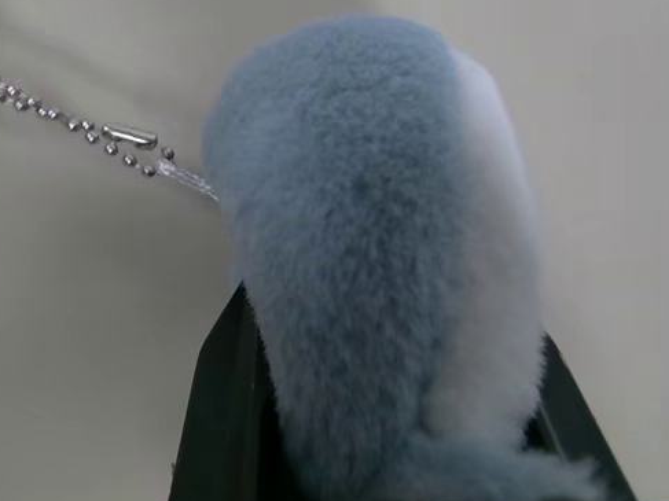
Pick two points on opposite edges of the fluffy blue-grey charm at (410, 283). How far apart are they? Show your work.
Physical span ~ 3.4 cm
Edges: (260, 327), (537, 247)
Span in the image = sqrt((537 - 260)**2 + (327 - 247)**2) = 288 px
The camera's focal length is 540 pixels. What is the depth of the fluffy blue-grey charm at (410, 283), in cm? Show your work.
Distance = focal length * physical span / span in the image = 540 * 3.4 / 288 = 6.4 cm
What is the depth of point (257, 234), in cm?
6.4
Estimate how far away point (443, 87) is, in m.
0.067
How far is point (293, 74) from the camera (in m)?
0.071
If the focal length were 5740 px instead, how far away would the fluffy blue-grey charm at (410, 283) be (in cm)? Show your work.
Distance = focal length * physical span / span in the image = 5740 * 3.4 / 288 = 67.8 cm
